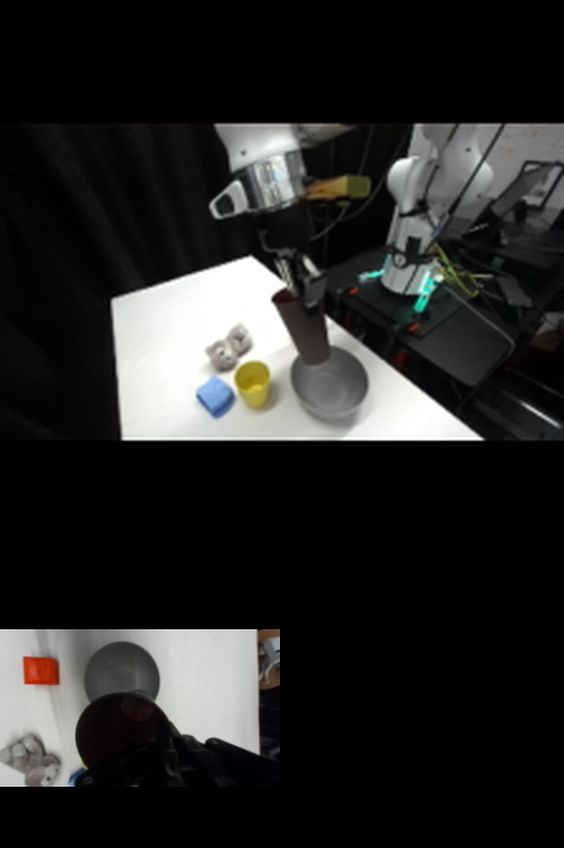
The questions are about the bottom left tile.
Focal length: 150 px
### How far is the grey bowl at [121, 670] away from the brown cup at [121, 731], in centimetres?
I'd say 22.3 cm.

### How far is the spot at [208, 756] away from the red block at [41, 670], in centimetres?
I'd say 34.7 cm.

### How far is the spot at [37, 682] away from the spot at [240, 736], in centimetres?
I'd say 63.6 cm.

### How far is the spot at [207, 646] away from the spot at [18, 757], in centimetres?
I'd say 55.0 cm.

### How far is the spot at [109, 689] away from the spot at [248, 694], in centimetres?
I'd say 47.3 cm.

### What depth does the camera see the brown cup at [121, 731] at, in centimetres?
Close to 21.6 cm.

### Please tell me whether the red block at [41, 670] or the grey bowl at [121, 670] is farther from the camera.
The grey bowl is the more distant one.

